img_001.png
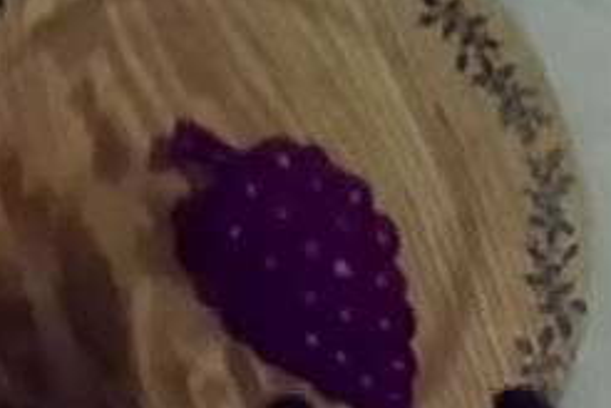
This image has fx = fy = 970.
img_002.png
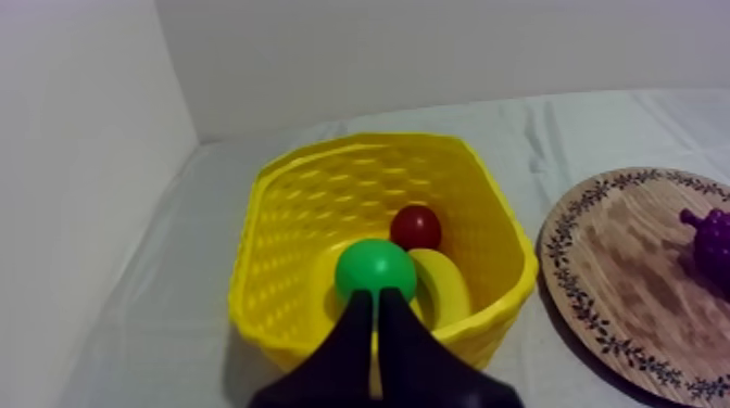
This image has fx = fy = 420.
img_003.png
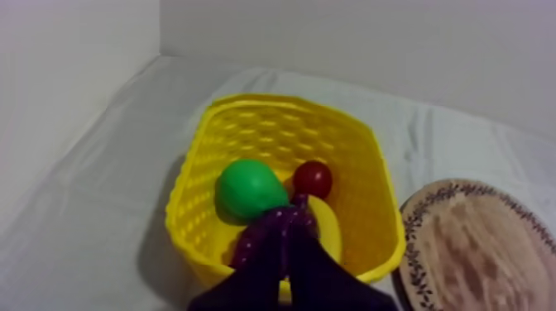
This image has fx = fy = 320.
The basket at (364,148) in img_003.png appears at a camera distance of 14 inches.
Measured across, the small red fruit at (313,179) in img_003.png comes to 2 inches.
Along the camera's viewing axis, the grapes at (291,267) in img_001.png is 15 inches out.
